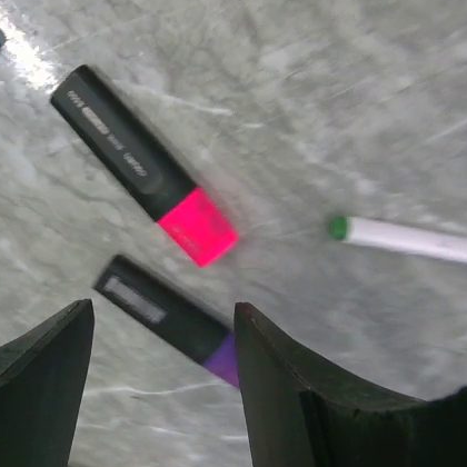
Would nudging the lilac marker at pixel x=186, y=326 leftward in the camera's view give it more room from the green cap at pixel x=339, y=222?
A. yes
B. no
A
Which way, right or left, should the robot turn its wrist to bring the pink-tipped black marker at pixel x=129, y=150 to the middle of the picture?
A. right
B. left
B
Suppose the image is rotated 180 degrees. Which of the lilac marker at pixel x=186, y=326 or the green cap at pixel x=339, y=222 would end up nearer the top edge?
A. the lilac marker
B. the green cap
A
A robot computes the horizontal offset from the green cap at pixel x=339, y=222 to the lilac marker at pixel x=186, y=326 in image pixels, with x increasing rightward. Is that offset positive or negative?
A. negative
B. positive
A
